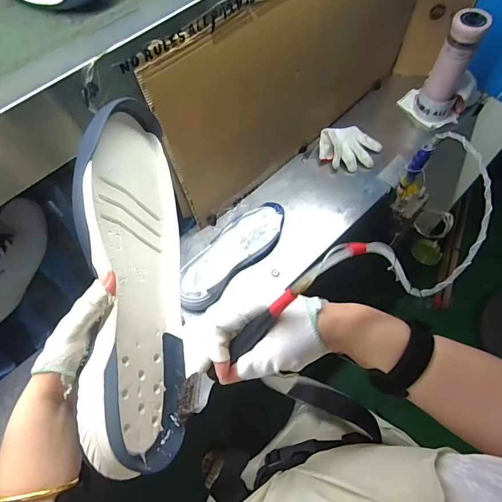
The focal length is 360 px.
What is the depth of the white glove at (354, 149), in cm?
84.1
